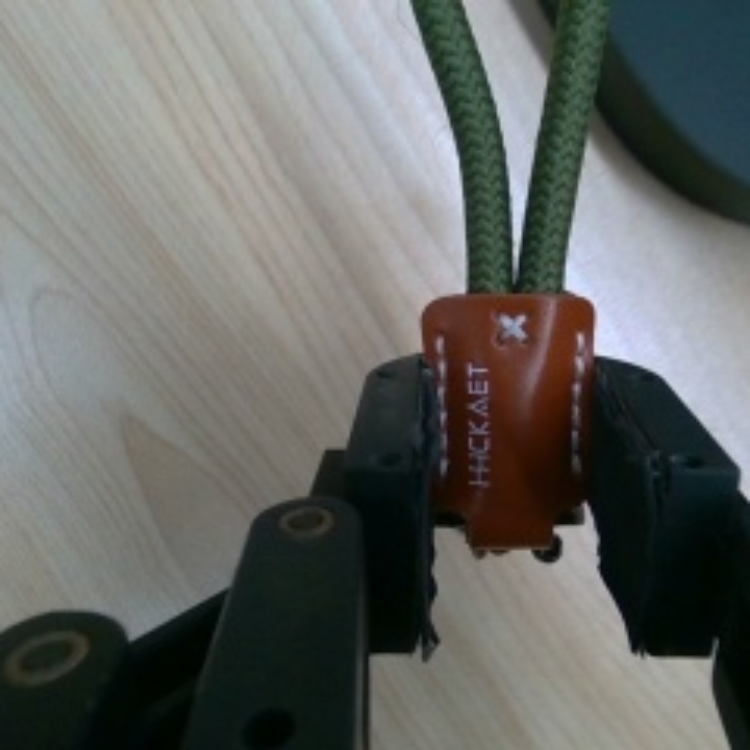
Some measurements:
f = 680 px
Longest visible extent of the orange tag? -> 1.4in
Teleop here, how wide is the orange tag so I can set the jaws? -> 0.8in
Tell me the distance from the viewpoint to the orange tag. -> 3.7in
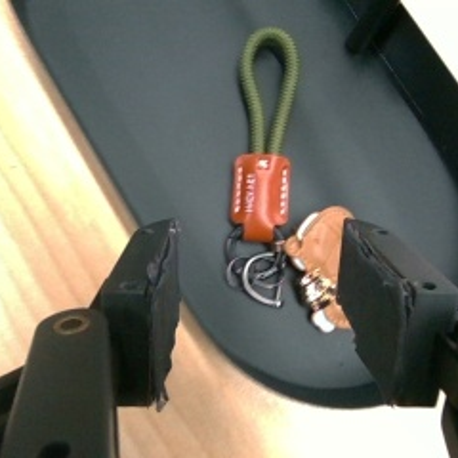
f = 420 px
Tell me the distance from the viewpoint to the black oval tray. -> 8.2in
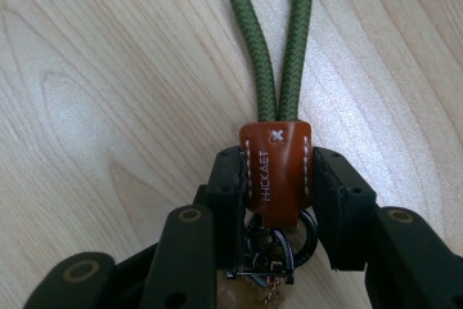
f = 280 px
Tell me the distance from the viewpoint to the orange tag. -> 3.3in
